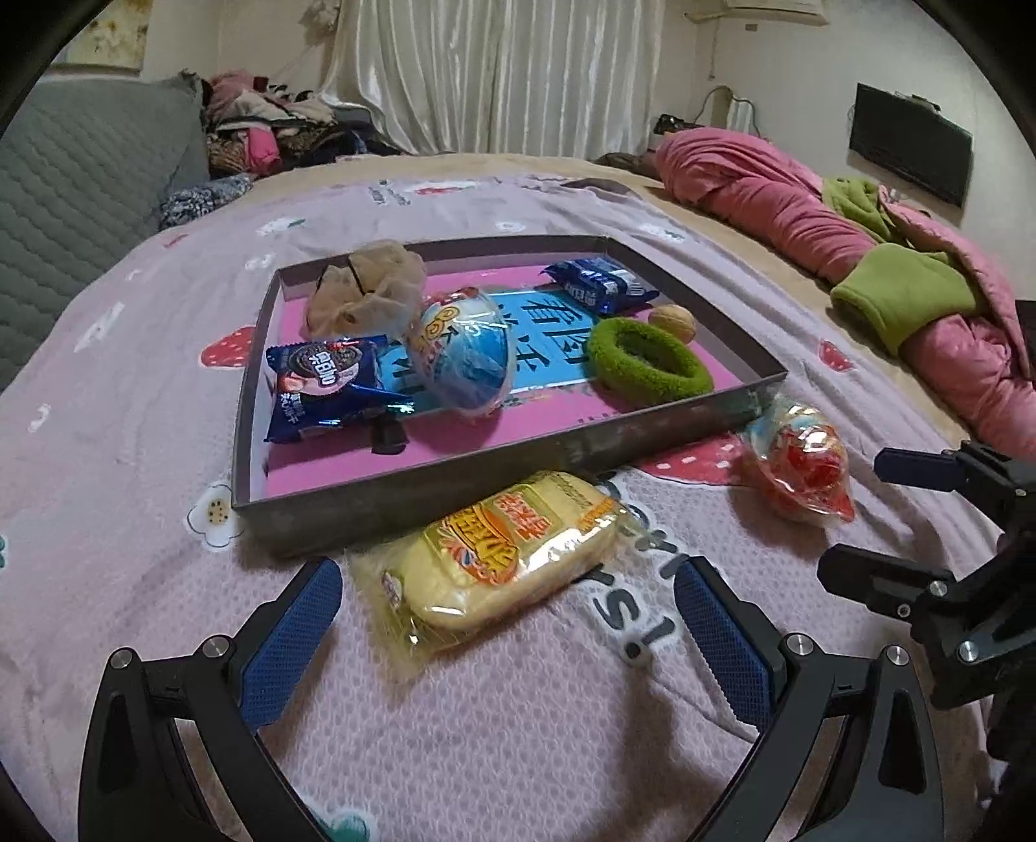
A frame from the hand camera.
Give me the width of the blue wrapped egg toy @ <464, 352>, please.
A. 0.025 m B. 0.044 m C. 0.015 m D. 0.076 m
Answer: B.
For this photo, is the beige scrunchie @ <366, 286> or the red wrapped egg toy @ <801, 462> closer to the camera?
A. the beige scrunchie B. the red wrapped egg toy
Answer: B.
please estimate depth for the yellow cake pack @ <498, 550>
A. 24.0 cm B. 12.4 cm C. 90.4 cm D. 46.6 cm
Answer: B.
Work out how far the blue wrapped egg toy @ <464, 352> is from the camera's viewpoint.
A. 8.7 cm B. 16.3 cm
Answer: B.
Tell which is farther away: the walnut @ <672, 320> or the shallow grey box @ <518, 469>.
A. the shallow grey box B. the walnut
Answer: B.
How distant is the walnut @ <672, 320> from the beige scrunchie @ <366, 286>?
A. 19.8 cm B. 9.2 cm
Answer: A.
